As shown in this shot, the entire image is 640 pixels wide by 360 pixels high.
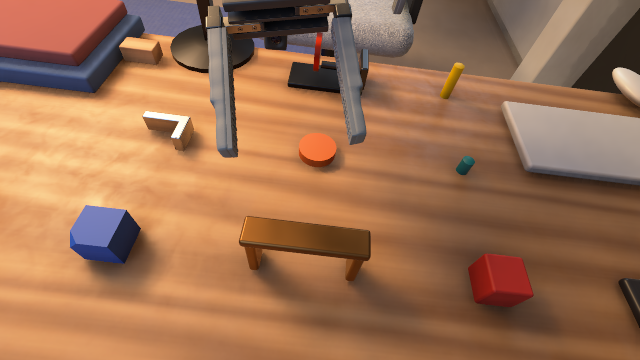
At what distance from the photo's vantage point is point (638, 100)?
538 mm

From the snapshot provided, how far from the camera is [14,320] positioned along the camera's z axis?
0.285 m

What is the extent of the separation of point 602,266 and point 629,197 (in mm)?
139

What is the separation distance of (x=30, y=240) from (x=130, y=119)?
188 millimetres

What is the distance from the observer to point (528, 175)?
44.3cm

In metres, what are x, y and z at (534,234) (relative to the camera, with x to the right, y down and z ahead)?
(0.260, 0.066, 0.387)

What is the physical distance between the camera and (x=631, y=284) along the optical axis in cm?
34.4

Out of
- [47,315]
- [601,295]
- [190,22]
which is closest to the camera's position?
[47,315]

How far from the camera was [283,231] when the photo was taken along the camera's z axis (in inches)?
11.14

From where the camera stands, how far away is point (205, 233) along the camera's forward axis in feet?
1.150

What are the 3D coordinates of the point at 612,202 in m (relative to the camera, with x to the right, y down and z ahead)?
(0.392, 0.030, 0.427)

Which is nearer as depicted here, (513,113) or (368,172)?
(368,172)

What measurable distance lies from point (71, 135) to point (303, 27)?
351 millimetres

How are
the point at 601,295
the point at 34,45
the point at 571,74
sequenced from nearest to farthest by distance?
the point at 601,295 < the point at 34,45 < the point at 571,74

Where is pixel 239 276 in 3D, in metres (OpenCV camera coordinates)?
(-0.082, 0.099, 0.326)

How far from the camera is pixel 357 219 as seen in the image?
0.378m

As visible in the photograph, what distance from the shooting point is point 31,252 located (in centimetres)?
32.2

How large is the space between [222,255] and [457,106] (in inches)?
16.72

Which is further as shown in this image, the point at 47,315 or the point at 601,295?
the point at 601,295

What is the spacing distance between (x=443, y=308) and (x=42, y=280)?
39.5 centimetres

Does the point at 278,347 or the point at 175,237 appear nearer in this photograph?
the point at 278,347

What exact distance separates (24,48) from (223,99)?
1.368 feet

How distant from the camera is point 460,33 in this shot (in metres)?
2.169
